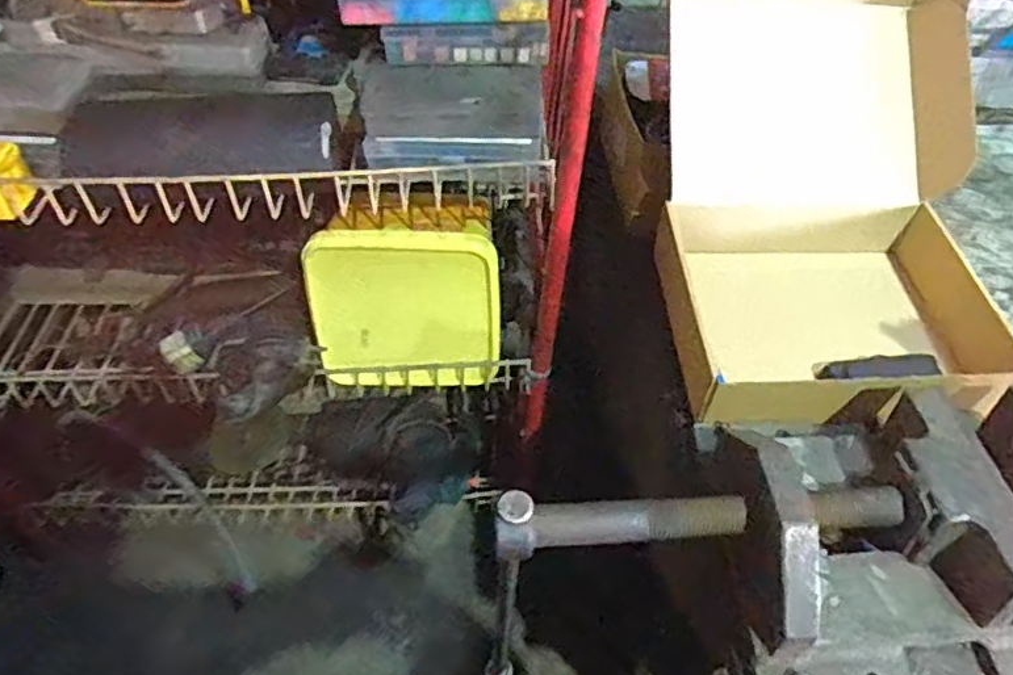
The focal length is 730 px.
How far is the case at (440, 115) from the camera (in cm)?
67.7
